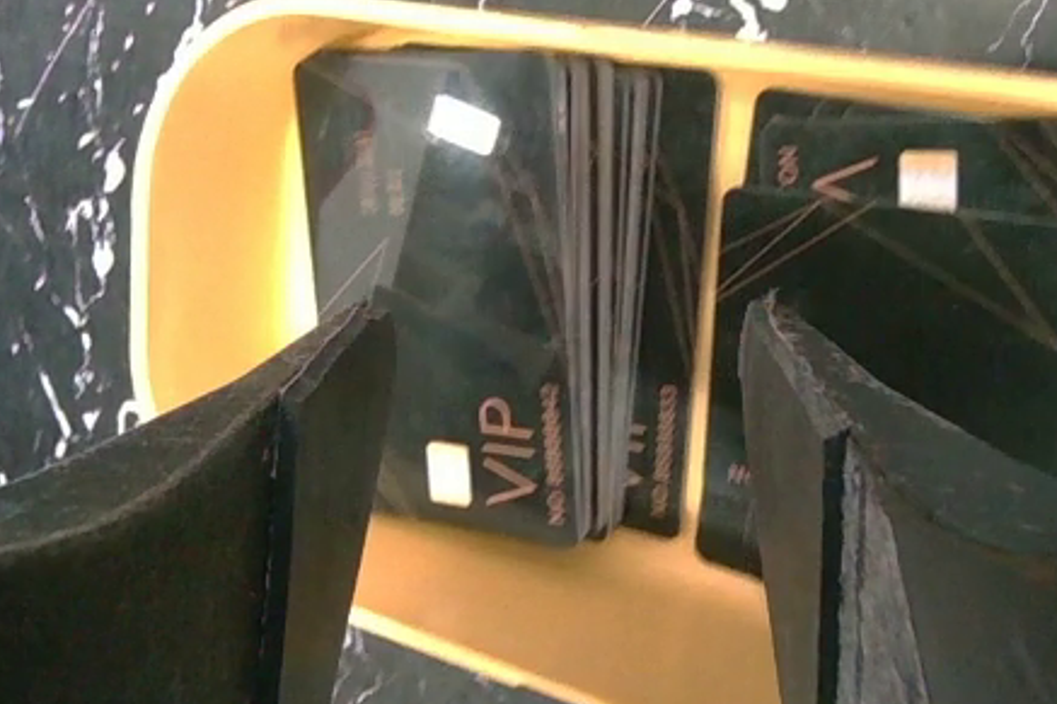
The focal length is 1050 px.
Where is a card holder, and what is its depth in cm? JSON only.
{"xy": [625, 625], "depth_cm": 17.6}
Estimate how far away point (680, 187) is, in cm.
17.7
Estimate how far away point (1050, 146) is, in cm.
15.2
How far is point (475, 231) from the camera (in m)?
0.181
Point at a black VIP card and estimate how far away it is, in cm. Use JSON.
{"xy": [852, 151], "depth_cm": 16.6}
